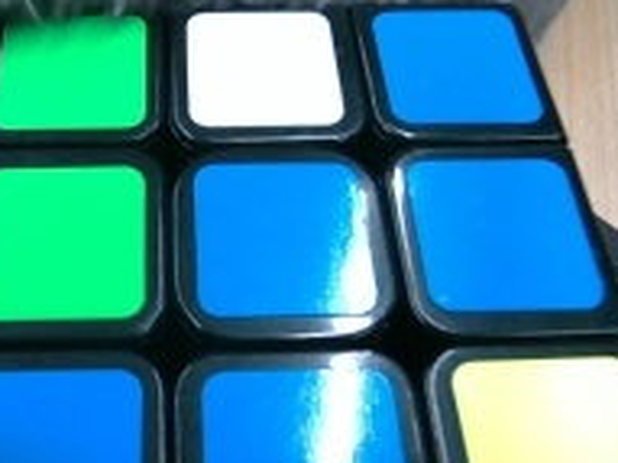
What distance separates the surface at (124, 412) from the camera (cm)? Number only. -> 6.0
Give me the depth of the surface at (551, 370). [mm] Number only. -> 68
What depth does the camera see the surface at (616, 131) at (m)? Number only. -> 0.223
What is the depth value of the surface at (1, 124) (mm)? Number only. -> 74
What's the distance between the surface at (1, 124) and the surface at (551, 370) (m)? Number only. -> 0.061
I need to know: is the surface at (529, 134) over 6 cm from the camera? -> yes
